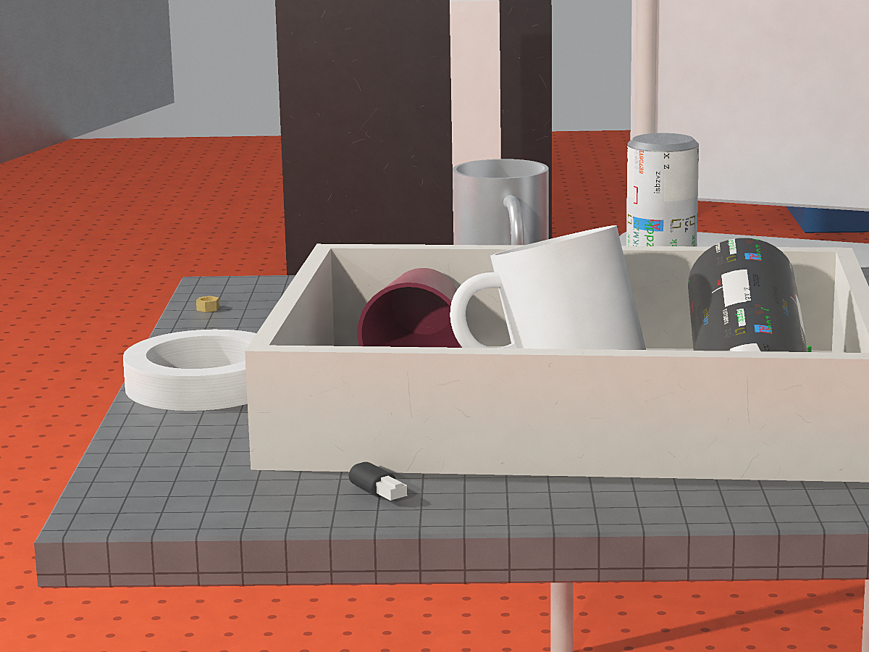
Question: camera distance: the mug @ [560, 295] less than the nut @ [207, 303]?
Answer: yes

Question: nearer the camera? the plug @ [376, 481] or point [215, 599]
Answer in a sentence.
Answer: Comparing the plug @ [376, 481] and point [215, 599], the smaller distance from the camera belongs to the plug @ [376, 481].

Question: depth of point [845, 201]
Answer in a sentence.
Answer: The photo places point [845, 201] at a depth of 2.46 m.

